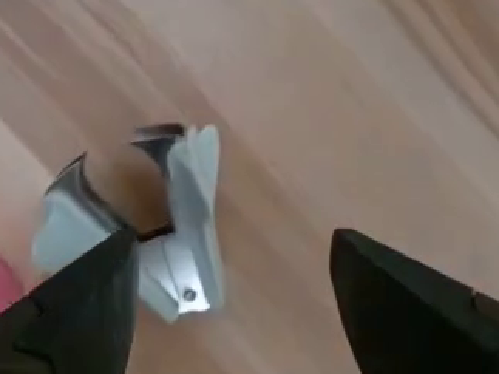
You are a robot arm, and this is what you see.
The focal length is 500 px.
Query: How far away along the pointing direction is the staple remover seen at <195, 221> from the gripper fingertips? A rough figure will do.
Result: 2 cm.
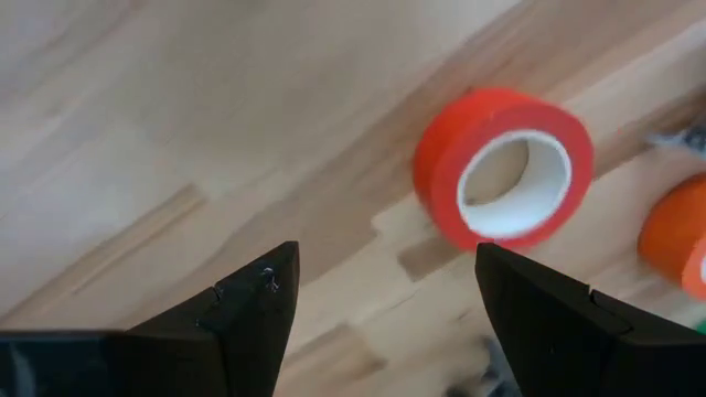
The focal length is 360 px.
Query: How far away along the pointing direction is the roll seen at <504, 168> from the gripper fingertips?
[1] 23 cm
[2] 6 cm
[3] 3 cm
[4] 12 cm
Result: [2]
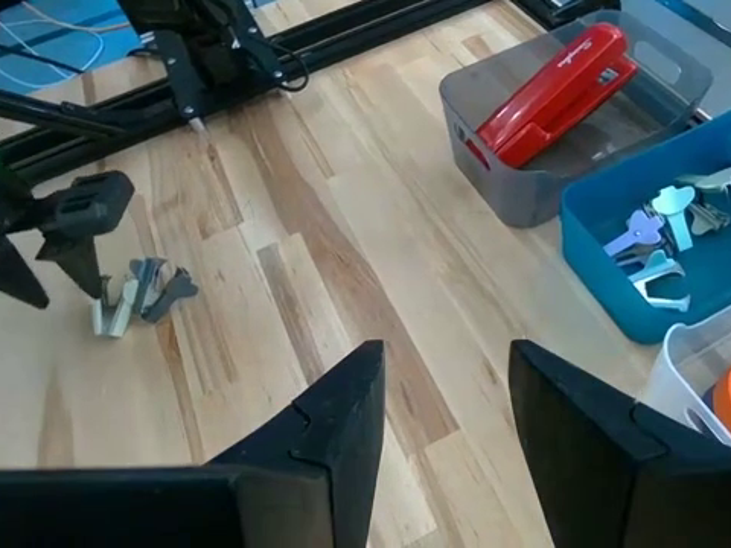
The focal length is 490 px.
Query: How far away along the pointing direction is the grey translucent bin seen at <520, 189> from the gripper fingertips?
[1] 8 cm
[2] 4 cm
[3] 15 cm
[4] 29 cm
Result: [4]
